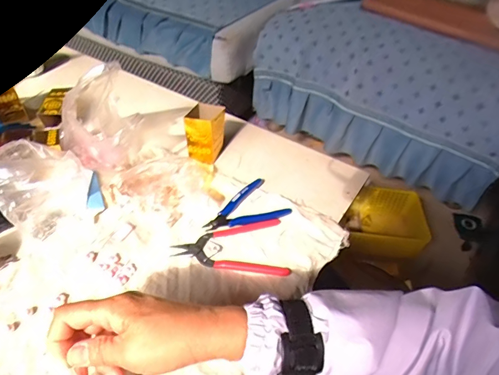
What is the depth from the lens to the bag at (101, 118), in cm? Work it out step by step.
Edges: (101, 63), (101, 170)
True size across the view ≈ 15.7 cm
Size in pixels = 170 - 63 = 107 px
Focal length ≈ 380 px
Distance = focal length × true size / size in pixels = 380 × 15.7 / 107 = 55.8 cm
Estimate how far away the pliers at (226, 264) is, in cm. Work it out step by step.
Edges: (171, 247), (268, 227)
True size across the view ≈ 12.8 cm
Size in pixels = √((268 - 171)² + (247 - 227)²) = 99 px
Distance = focal length × true size / size in pixels = 380 × 12.8 / 99 = 49.1 cm
